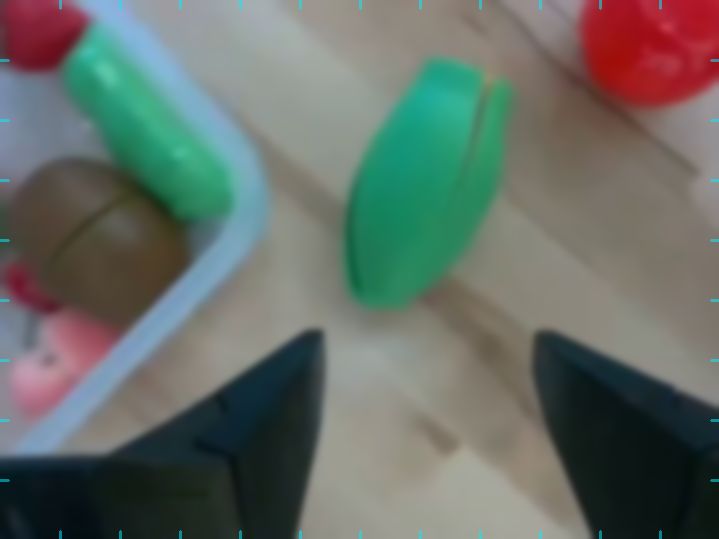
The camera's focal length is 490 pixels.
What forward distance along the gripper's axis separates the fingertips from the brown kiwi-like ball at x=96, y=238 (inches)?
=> 2.4
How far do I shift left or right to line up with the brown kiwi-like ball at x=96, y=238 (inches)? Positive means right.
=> -4.4
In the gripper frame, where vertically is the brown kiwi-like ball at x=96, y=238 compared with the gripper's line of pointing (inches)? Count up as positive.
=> 0.3
